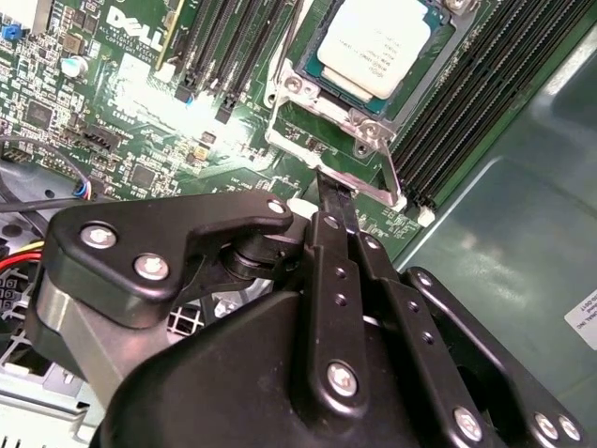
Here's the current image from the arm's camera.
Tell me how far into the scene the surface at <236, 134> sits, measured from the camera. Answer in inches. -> 7.9in.
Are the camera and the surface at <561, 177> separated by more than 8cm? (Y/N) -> Y
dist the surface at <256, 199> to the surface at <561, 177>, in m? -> Just about 0.139m.
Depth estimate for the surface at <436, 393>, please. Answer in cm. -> About 6.9cm.
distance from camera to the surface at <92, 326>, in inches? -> 2.6in or so.
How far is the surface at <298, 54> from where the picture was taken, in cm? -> Approximately 17.9cm.
